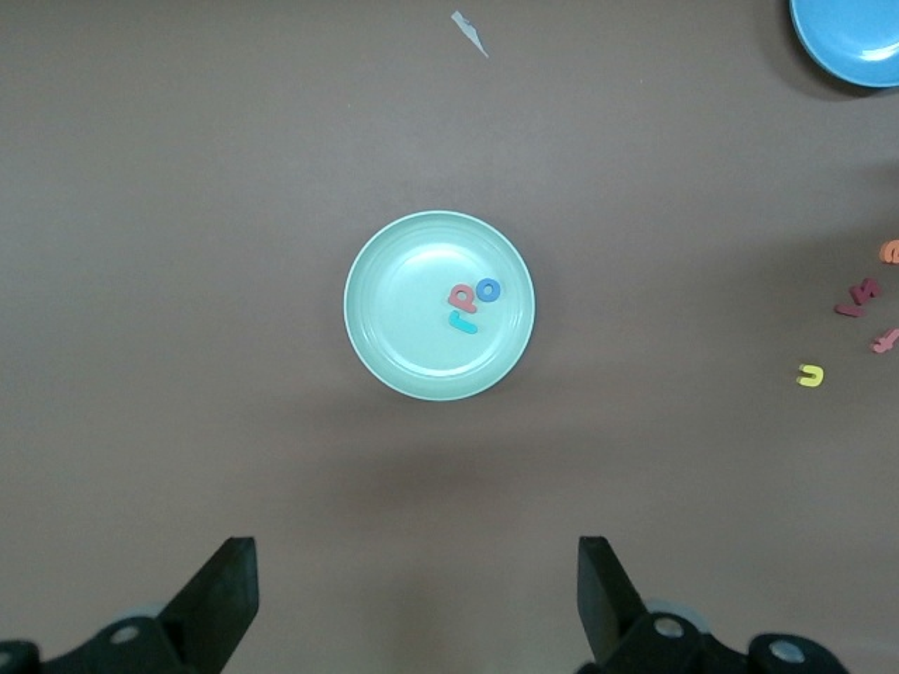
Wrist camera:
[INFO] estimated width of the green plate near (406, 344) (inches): 7.8
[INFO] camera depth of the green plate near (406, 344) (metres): 0.588
